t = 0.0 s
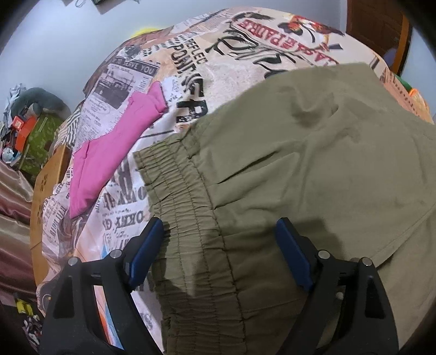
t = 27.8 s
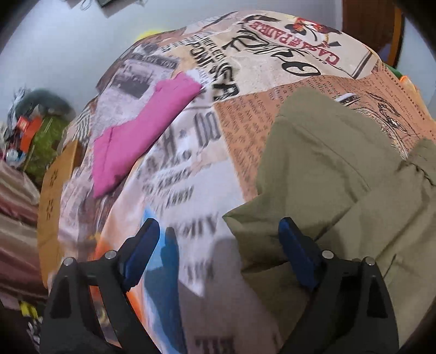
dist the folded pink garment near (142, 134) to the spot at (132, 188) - 3.7 inches
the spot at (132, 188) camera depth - 7.0 inches
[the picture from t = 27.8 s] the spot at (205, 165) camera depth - 6.8 inches
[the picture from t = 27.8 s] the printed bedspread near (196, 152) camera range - 7.6 inches
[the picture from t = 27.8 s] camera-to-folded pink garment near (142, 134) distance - 9.0 inches
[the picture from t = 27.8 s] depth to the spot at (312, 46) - 9.8 inches
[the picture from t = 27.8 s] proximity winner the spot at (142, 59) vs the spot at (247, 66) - the spot at (247, 66)
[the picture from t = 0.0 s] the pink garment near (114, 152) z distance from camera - 7.5 inches
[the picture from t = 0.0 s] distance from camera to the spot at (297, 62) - 7.3 inches
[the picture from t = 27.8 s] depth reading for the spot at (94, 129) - 14.1 inches
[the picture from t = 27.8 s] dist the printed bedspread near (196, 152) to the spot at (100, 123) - 13.6 inches
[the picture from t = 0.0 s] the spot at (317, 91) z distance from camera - 5.7 inches
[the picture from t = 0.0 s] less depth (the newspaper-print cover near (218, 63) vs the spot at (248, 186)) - the spot at (248, 186)
